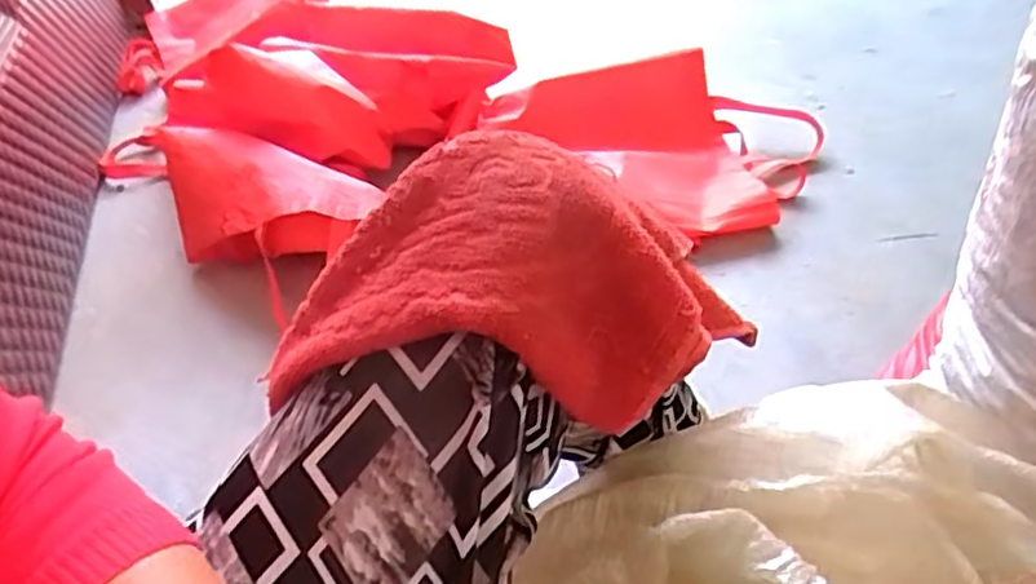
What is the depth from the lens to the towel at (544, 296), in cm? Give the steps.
Opposite edges: (295, 312), (757, 340)
Real span parallel to the image plane ≈ 25.2 cm
Span in pixels = √((757 - 295)² + (340 - 312)²) = 463 px
Focal length ≈ 790 px
Depth = focal length · real span / span in pixels = 790 · 25.2 / 463 = 43.0 cm
